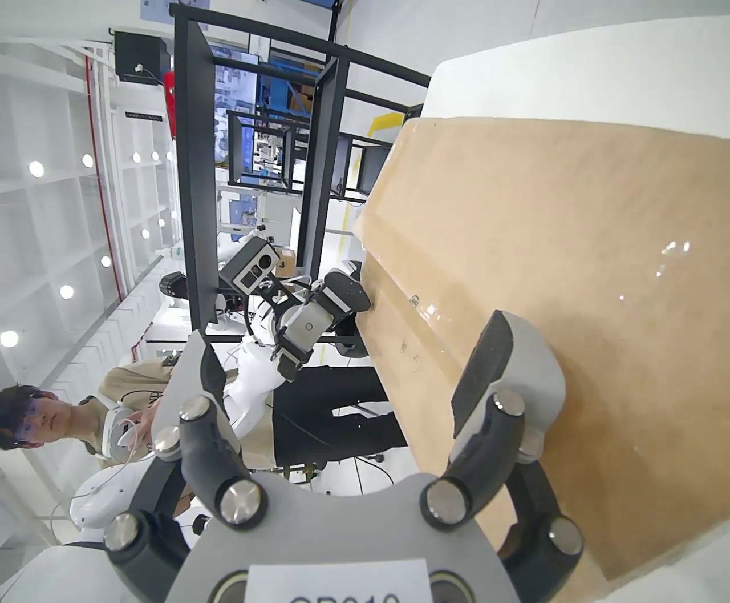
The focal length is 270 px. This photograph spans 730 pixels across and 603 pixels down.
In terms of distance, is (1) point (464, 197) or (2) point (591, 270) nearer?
(2) point (591, 270)

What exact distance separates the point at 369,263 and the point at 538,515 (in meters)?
0.29

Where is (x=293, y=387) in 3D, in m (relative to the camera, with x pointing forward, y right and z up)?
(1.031, -0.239, -0.294)

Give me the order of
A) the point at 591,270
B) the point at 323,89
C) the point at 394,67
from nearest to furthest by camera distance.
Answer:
the point at 591,270, the point at 394,67, the point at 323,89

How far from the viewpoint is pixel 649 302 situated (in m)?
0.08

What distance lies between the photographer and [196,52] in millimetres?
572

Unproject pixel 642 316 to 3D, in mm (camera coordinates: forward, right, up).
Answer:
(85, 94, -2)

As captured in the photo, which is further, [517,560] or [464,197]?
[464,197]

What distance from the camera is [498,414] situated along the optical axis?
0.230 ft

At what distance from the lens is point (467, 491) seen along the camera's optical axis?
61 millimetres

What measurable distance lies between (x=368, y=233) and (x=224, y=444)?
9.96 inches

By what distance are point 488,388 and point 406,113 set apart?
1.16m

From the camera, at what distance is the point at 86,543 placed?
1.225 feet

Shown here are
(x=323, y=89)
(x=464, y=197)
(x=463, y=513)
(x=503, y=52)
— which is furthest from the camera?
(x=323, y=89)

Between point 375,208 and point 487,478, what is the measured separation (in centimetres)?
26.5

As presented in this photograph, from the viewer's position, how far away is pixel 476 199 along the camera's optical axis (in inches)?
6.18

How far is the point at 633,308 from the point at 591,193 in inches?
1.87

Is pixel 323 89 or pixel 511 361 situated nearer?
pixel 511 361

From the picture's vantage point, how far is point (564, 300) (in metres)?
0.11

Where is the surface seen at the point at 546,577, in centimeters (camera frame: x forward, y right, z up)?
(6.0, 4.4, -6.1)

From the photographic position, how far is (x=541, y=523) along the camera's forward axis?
0.07m

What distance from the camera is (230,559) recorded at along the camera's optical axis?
5.7 centimetres

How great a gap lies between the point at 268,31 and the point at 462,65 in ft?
1.37
